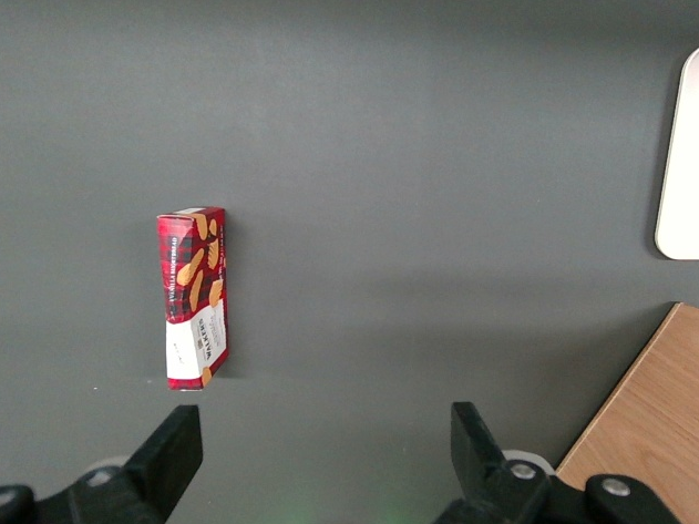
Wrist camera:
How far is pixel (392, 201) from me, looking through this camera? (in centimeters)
about 53.5 cm
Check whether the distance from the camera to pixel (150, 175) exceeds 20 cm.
yes
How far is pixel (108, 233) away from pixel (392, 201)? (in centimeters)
about 35.6 cm
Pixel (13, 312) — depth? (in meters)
about 0.556 m
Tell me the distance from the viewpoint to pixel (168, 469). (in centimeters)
about 11.6 cm
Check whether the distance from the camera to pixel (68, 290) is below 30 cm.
no
